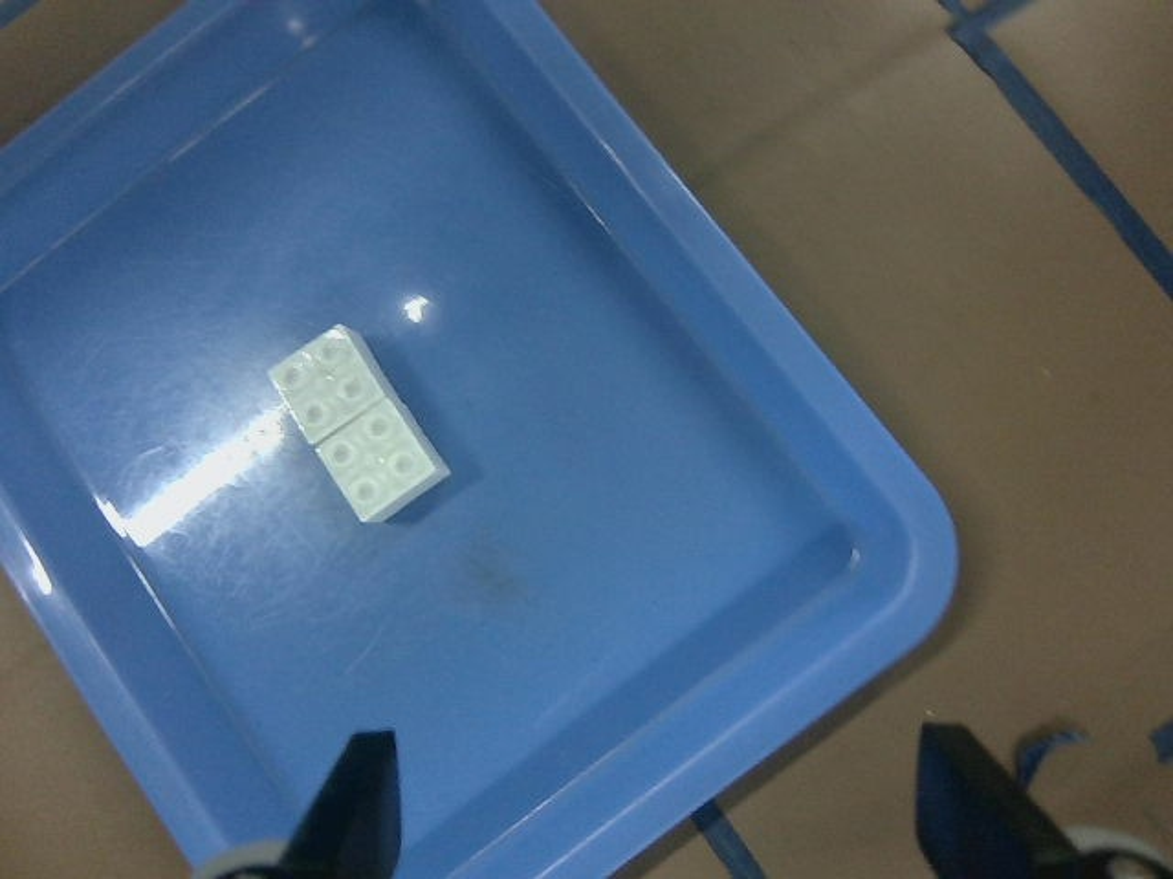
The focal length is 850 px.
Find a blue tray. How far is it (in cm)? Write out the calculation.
Location: (679, 544)
Endpoints: (101, 77), (675, 821)
Size in the image = sqrt((675 - 101)^2 + (821 - 77)^2) = 940 px
True size ≈ 32.8 cm
Distance = focal length * true size / size in the image = 850 * 32.8 / 940 = 29.7 cm
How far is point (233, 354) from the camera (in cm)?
32.7
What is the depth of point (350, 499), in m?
0.30
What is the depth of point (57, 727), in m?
0.32
